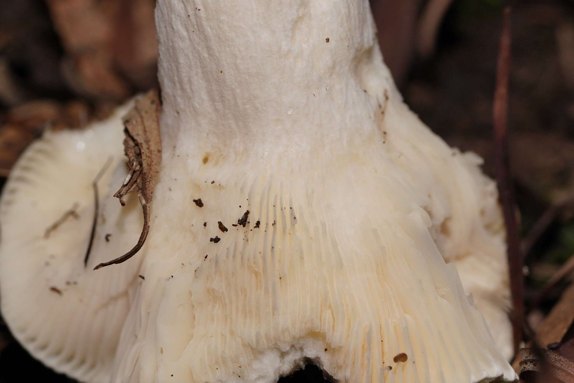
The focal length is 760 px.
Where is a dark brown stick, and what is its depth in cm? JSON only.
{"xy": [507, 179], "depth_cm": 9.0}
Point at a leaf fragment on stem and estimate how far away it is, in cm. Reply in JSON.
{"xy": [141, 161], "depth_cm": 7.8}
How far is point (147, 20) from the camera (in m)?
0.116
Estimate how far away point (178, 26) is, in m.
0.074
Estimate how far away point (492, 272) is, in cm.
8.6
